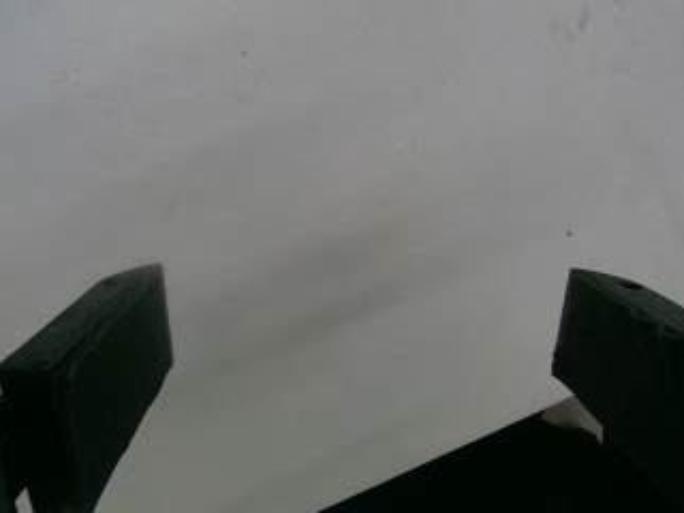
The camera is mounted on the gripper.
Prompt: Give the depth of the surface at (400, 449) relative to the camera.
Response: 16.5 cm

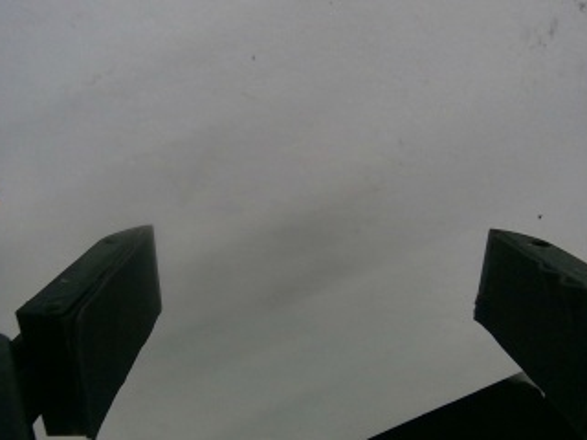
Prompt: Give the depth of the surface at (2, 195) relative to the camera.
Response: 14.3 cm

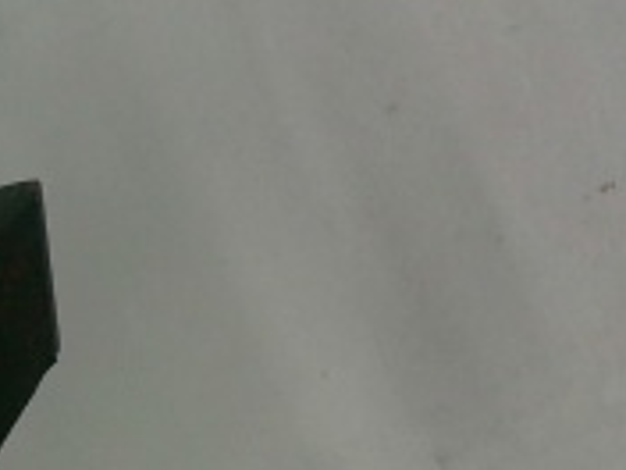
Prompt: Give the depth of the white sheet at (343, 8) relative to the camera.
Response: 18.4 cm

